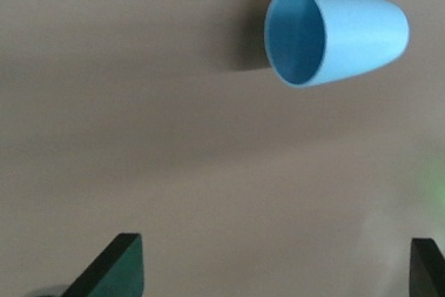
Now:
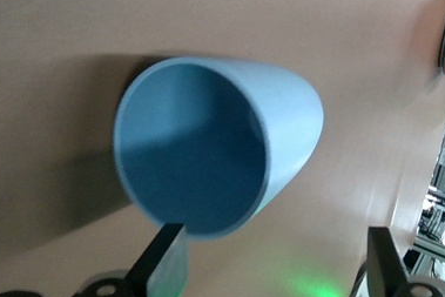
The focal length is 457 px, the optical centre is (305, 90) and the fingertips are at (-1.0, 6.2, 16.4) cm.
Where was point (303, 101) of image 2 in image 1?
[381, 21]
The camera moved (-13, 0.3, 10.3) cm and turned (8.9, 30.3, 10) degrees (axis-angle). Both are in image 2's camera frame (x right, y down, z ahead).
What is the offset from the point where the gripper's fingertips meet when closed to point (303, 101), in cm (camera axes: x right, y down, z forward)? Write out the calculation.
In image 1: (381, 21)
Lens distortion: small
With the camera's turn undone = (381, 21) rotated by (-8.9, -30.3, -10) degrees = (125, 101)
Shift in x = 125 - 303 = -178 px
Pixels from centre = 125 - 305 = -180 px
Depth = (focal length · move right - pixels from centre · move ahead) / shift = (457 · (-13) - (-180) · 10.3) / (-178) = (-5941 - (-1854)) / (-178) = -4087 / (-178) = 23.0 cm
Right of the camera = (x - centre x) · depth / focal length = (303 - 305) · 23.0 / 457 = -0.1 cm
Down from the camera = (y - centre y) · depth / focal length = (101 - 90) · 23.0 / 457 = 0.6 cm
From the fingertips = (right, down, depth) - fingertips = (-0.1, 0.6, 23.0) - (-1.0, 6.2, 16.4) = (0.9, -5.6, 6.6) cm
Would closing now pinch that exact spot? no
